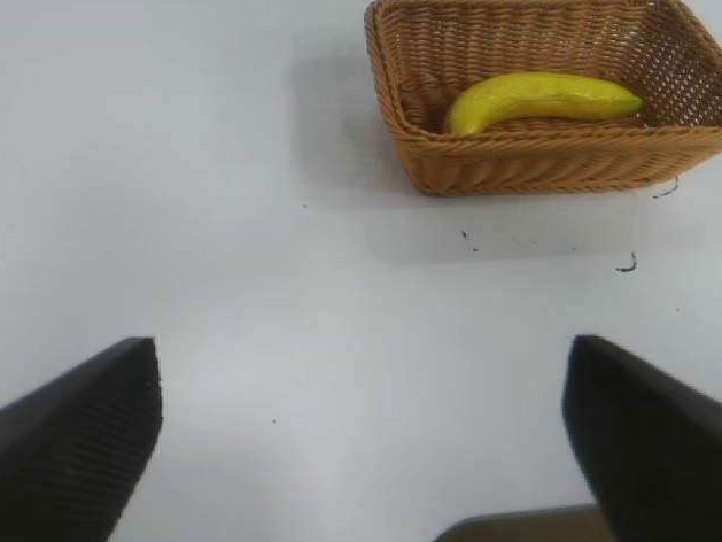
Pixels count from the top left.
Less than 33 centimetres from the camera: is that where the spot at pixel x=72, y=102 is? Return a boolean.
false
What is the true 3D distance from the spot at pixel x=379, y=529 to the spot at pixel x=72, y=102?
My estimate is 35.9 centimetres.
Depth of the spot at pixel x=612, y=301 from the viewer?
Maybe 36.2 centimetres.
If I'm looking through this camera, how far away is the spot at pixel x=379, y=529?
Its depth is about 28.5 centimetres.
